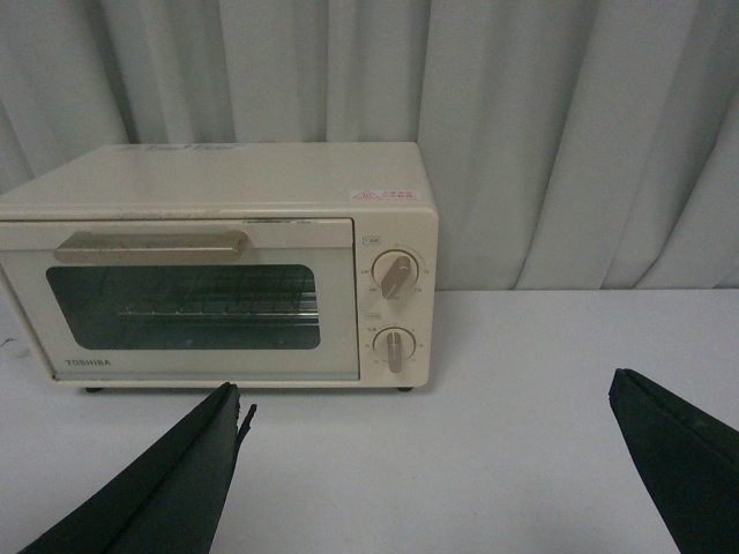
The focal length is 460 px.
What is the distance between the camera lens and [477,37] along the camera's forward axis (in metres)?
0.43

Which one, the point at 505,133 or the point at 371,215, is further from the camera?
the point at 505,133

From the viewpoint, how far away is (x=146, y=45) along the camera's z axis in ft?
1.51

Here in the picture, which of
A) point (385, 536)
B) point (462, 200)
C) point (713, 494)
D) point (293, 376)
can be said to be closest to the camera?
point (713, 494)

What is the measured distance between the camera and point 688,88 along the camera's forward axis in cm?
46.4

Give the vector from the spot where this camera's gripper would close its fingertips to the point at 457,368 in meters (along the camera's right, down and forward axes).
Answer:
(0.083, 0.067, 0.379)

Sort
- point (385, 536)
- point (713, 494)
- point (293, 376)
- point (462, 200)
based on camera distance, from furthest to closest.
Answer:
point (462, 200), point (293, 376), point (385, 536), point (713, 494)

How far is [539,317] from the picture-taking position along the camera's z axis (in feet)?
1.84

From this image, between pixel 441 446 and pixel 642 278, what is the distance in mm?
394

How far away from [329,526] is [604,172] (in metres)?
0.44

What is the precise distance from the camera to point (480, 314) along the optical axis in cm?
56.8

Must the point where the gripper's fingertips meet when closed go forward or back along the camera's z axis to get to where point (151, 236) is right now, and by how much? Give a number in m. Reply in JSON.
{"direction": "forward", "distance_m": 0.232}

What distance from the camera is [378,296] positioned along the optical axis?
365 mm

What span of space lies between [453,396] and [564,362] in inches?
5.41

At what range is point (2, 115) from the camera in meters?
0.48

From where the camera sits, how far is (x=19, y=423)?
0.41m

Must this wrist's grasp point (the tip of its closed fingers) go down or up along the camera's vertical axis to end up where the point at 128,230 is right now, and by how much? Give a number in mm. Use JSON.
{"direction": "up", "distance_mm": 61}

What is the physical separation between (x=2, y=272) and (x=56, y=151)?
8.07 inches

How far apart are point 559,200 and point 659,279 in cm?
20.2

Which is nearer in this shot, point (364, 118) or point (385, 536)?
point (385, 536)

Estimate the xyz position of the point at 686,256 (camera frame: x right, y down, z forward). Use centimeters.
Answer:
(39.8, -3.3, 57.4)

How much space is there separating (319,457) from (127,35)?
45.4 cm

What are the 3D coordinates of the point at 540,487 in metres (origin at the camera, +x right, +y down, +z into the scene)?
(0.135, 0.162, 0.360)

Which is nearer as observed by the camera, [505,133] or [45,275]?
[45,275]

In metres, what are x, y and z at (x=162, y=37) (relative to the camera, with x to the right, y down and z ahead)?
(-0.201, -0.238, 0.441)

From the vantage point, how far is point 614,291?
0.61 meters

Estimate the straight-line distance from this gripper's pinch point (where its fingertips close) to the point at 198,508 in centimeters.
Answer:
4.7
